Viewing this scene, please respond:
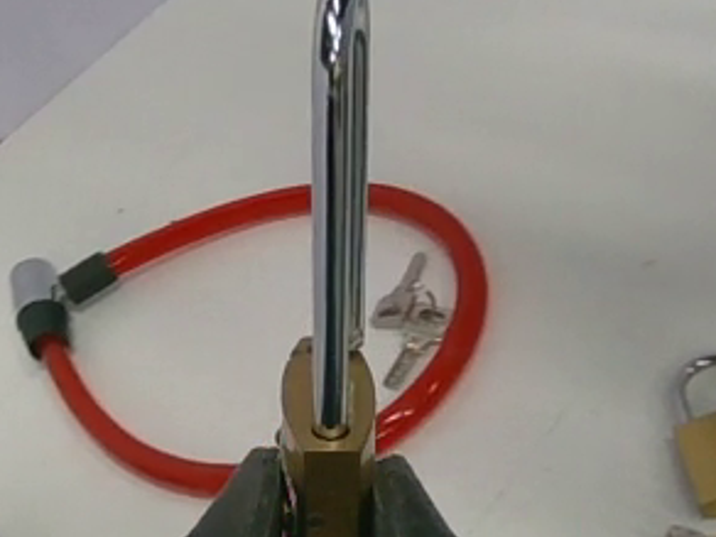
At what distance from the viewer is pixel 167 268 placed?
1.552ft

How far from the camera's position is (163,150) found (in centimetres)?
55.5

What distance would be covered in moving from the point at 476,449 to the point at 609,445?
0.150 ft

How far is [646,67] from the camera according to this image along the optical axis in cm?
44.8

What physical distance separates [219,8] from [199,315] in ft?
0.96

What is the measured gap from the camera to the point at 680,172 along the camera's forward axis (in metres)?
0.39

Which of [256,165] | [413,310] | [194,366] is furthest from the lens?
[256,165]

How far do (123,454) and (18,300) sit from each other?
0.408 feet

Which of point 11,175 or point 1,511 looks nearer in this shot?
point 1,511

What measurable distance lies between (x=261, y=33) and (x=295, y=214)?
0.20 meters

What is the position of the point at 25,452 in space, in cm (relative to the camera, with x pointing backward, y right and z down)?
(-41.7, -14.8, 8.2)

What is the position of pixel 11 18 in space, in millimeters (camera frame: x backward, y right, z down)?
(-625, -223, -160)

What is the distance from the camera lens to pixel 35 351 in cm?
44.4

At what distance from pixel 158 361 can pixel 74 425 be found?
46mm

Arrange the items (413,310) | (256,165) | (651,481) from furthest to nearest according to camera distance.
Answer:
(256,165)
(413,310)
(651,481)

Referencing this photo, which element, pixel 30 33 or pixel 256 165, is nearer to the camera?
pixel 256 165

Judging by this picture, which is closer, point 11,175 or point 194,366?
point 194,366

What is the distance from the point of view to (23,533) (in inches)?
15.08

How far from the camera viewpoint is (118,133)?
58.7 centimetres

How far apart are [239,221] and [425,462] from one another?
180mm

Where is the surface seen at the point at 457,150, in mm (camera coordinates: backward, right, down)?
(-456, 46, -54)

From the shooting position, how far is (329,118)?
0.10 m

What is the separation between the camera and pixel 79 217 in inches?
21.17
